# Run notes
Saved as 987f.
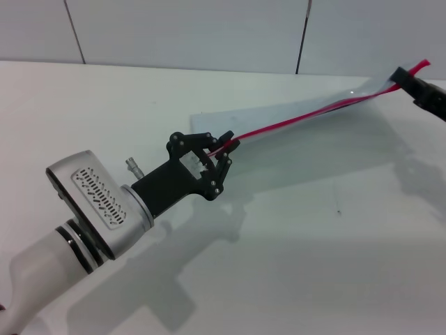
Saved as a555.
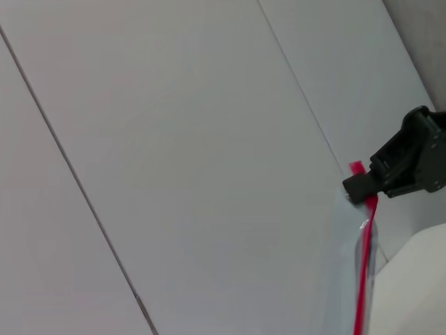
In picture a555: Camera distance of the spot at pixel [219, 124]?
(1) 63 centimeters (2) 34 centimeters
1
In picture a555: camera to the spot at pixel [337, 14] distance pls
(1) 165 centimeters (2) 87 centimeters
2
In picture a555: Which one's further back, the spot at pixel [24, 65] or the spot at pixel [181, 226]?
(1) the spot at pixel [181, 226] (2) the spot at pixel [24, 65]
1
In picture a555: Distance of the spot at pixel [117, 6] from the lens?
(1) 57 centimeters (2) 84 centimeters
1
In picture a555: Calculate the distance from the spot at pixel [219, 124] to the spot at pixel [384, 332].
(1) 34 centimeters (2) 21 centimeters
1
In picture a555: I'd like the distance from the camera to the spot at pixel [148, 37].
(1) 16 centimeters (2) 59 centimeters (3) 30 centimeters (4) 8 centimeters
2
